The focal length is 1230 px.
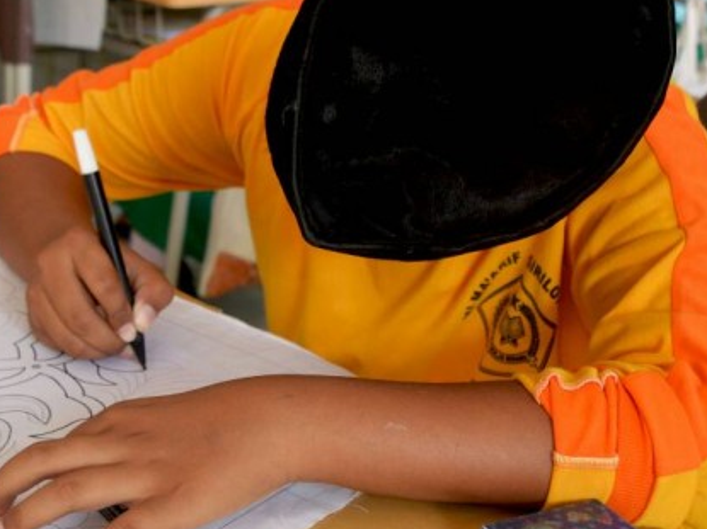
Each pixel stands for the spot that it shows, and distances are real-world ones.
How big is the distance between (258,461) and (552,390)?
0.18m

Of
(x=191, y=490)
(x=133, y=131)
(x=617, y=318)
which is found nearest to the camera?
(x=191, y=490)

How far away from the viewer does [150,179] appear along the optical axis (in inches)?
44.1

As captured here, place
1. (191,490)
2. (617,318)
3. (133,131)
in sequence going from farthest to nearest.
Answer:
(133,131)
(617,318)
(191,490)

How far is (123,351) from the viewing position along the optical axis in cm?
84

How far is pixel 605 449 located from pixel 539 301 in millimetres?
206

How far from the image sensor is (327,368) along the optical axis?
83 centimetres

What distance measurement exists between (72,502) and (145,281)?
270 millimetres

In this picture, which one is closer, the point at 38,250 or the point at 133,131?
the point at 38,250

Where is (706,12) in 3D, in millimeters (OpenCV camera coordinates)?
(1049, -759, 3806)

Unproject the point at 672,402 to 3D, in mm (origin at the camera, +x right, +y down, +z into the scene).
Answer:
(176, 77, 718)

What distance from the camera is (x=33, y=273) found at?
884 millimetres

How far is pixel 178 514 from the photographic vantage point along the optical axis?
623 millimetres

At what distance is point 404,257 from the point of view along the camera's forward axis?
2.16 ft

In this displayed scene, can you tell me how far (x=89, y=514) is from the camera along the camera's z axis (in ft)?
2.18

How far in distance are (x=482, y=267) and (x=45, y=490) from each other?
392mm

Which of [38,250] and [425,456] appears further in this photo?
[38,250]

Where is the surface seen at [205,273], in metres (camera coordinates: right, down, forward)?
(-0.28, 0.02, 2.33)

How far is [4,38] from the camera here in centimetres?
200

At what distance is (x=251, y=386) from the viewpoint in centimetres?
69

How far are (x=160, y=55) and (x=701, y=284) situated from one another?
1.69ft

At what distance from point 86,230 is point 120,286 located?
0.23 feet

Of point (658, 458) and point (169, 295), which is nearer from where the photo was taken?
point (658, 458)
